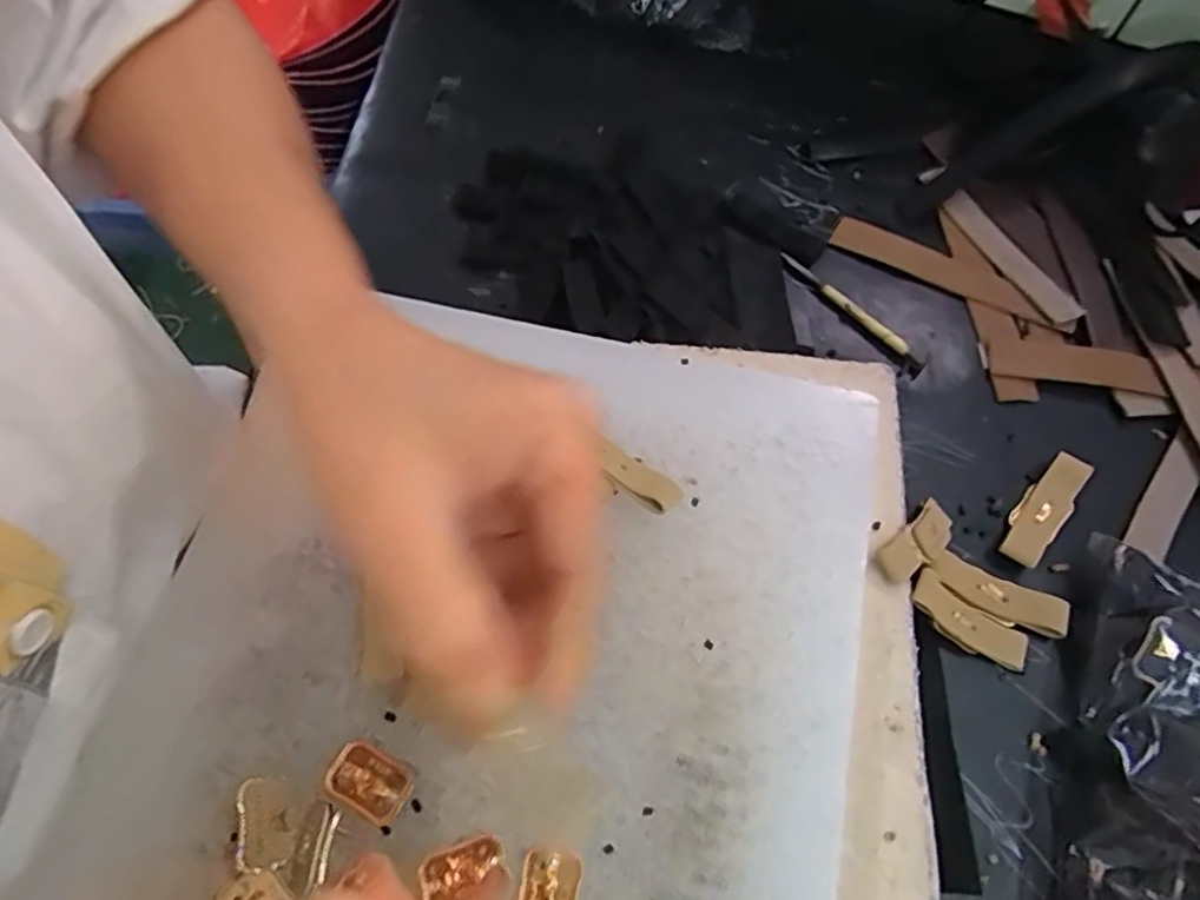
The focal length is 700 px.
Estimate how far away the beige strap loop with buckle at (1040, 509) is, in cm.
31.5
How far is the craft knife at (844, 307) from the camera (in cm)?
36.5
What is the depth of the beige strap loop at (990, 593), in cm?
29.4
